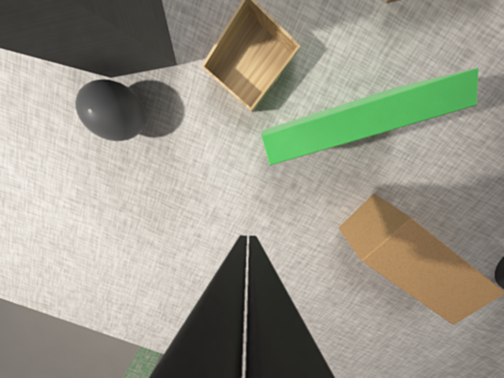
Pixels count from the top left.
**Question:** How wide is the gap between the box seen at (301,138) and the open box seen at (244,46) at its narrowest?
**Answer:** 2.2 centimetres

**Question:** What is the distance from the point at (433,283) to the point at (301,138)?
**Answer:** 20.7 centimetres

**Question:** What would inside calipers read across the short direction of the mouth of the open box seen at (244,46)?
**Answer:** 5.5 centimetres

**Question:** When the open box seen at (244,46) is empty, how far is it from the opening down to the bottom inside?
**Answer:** 2.7 centimetres

